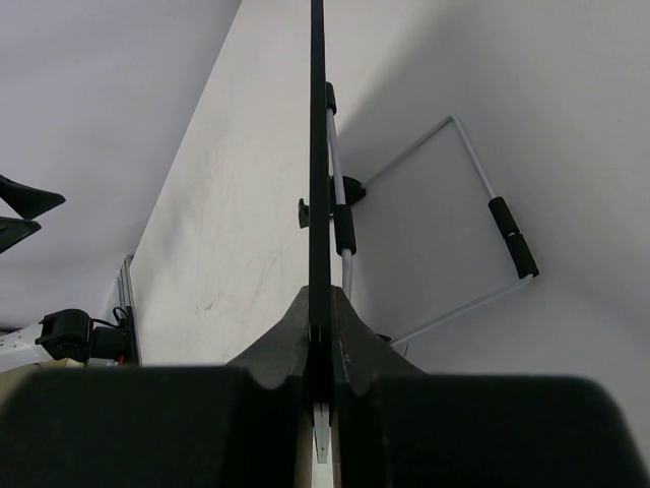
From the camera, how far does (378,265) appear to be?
1.084 feet

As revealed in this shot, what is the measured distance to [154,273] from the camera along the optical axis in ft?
2.69

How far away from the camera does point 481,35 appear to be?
0.31 meters

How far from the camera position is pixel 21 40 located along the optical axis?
29.58 inches

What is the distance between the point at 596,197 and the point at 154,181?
0.97m

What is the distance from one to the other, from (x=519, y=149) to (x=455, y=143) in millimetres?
53

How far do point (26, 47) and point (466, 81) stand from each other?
0.86 meters

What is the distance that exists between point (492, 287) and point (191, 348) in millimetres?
463

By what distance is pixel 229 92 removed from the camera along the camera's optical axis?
74.6cm

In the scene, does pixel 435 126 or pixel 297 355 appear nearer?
pixel 297 355

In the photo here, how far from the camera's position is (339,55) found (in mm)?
467

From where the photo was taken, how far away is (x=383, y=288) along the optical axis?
0.32 m

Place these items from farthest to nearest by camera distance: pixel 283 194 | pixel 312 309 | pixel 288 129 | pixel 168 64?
pixel 168 64
pixel 288 129
pixel 283 194
pixel 312 309

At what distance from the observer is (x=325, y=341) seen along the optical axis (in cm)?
9.8

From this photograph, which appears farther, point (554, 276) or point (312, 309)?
point (554, 276)

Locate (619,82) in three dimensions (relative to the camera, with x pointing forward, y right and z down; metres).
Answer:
(0.223, 0.166, -0.094)

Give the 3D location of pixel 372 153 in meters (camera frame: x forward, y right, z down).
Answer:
(0.374, 0.044, -0.091)
